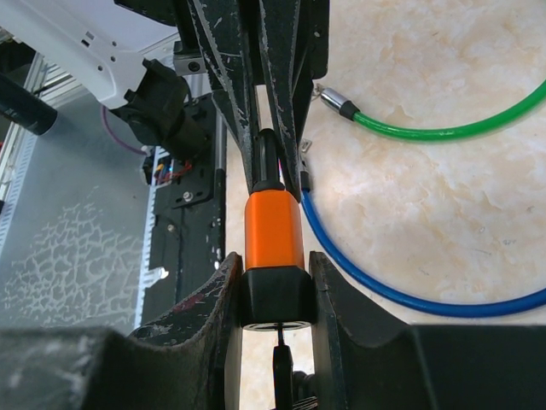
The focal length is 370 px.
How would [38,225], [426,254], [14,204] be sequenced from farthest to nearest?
[14,204] → [38,225] → [426,254]

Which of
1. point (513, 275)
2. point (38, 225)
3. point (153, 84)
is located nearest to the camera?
point (513, 275)

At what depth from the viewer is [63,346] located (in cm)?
3.3

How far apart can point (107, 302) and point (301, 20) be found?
1.596 feet

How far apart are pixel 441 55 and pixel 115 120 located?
0.568m

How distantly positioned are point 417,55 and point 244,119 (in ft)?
1.363

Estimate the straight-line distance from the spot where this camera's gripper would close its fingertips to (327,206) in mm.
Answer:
293

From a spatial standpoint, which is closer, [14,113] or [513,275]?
[513,275]

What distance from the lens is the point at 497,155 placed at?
1.205ft

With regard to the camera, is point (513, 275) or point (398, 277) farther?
point (398, 277)

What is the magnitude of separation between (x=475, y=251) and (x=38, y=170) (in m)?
0.790

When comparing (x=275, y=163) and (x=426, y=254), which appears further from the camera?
(x=426, y=254)

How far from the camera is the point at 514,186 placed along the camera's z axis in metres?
0.347

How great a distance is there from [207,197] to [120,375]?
1.594ft

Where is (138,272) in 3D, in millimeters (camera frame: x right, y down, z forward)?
(-185, 93, 519)

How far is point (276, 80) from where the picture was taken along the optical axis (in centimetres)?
13.5

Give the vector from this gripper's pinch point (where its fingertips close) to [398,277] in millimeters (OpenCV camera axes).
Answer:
(123, 51, 215)

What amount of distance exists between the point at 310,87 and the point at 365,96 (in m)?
0.321

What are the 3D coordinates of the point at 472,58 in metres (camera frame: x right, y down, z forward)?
(0.239, -0.175, 0.427)

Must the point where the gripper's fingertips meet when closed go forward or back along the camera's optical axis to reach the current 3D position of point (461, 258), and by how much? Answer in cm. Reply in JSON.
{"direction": "forward", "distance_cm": 19.5}

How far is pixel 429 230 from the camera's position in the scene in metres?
0.369

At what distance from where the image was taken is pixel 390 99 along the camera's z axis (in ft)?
1.497

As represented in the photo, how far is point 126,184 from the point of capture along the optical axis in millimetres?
614

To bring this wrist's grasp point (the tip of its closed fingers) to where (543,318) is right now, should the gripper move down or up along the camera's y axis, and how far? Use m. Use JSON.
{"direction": "down", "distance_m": 0.074}

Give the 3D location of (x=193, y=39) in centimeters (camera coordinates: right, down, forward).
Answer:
(-4.0, -8.3, 18.7)

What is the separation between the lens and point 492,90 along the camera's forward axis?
399 mm

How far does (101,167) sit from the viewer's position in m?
0.666
